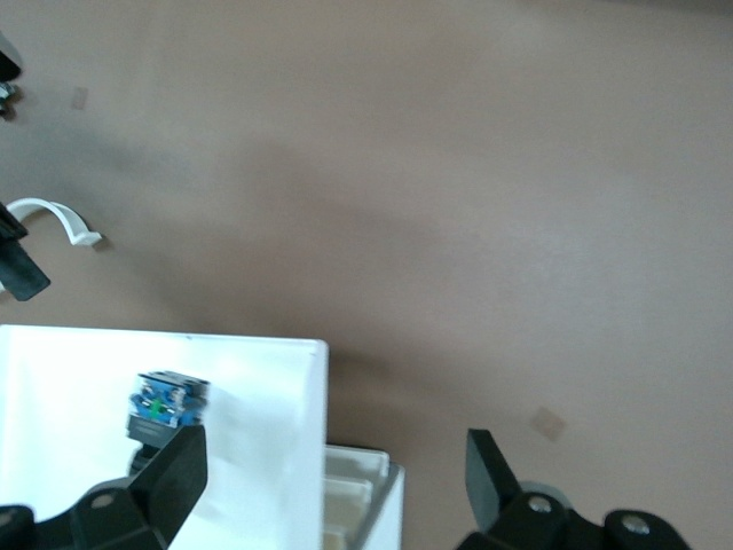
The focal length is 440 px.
Query: which one is more distant the spot at pixel (210,371) or the spot at pixel (104,237)
Format: JSON
Result: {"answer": "spot at pixel (104,237)"}
Query: Range to the spot at pixel (288,227) (centimetres)? Format: JSON
Result: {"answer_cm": 50.8}
Query: What is the true 3D distance from the spot at pixel (210,371) to the spot at pixel (104,237) (centimetres)? Format: JSON
Result: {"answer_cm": 38.1}
Query: I'd like the distance from the camera to the spot at pixel (686,236). (in centimetres) Format: JSON
Result: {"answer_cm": 41.3}
